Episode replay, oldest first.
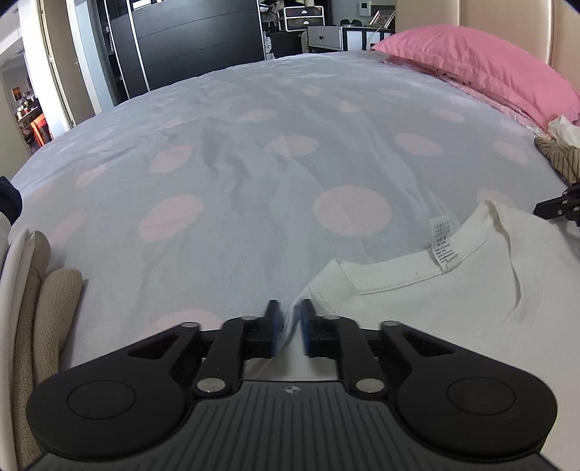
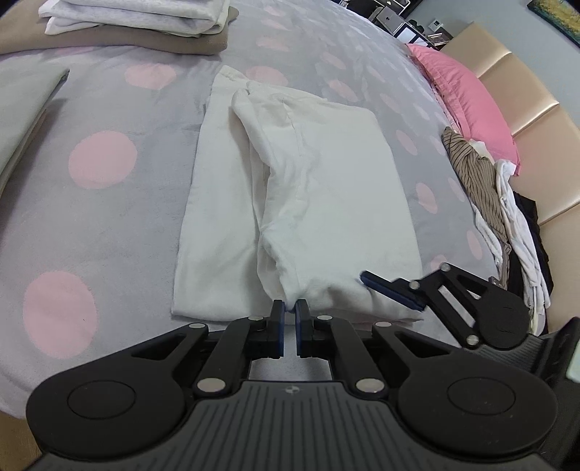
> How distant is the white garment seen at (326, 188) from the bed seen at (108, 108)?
11 in.
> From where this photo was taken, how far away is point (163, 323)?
8 in.
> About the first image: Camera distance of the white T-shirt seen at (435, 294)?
7 in.
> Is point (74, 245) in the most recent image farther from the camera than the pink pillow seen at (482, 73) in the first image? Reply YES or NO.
NO.
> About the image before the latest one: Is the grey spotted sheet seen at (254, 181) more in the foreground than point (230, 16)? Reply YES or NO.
YES.
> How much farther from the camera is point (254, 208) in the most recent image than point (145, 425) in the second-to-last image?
8 in.
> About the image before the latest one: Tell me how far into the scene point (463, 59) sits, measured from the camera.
21 in.
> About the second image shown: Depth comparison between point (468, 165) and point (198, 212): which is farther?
Point (468, 165).
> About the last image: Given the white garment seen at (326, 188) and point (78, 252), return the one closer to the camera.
Point (78, 252).
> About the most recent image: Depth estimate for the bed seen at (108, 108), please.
9 in.
